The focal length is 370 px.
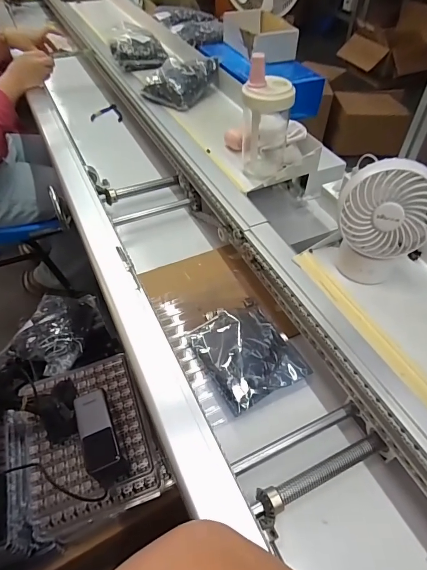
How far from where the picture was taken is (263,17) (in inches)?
37.81

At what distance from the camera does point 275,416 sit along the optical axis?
0.487 meters

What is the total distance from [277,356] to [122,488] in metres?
0.316

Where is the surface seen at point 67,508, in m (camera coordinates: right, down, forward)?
(-0.218, 0.333, 0.534)

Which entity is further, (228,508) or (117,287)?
(117,287)

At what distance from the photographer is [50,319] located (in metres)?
0.788

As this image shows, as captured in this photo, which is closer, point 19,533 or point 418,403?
point 418,403

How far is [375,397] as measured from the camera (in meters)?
0.392

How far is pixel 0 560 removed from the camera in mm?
552

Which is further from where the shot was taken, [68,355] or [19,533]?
[68,355]

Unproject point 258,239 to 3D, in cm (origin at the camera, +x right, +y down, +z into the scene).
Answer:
(6.8, -6.7, 56.2)

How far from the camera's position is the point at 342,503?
0.432 meters

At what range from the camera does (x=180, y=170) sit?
0.751 m

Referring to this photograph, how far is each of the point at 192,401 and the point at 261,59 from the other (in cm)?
48.8

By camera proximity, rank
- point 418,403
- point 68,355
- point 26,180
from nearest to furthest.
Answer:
point 418,403 → point 68,355 → point 26,180

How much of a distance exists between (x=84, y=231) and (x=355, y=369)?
0.435 metres

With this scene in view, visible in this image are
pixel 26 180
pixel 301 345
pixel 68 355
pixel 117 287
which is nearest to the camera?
pixel 117 287

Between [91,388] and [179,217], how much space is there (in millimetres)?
372

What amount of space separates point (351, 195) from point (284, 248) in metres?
0.136

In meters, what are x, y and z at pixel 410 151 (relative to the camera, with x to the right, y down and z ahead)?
(0.380, -0.255, 0.716)

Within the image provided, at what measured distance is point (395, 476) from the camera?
0.424 m

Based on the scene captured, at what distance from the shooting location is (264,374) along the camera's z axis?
0.516 meters
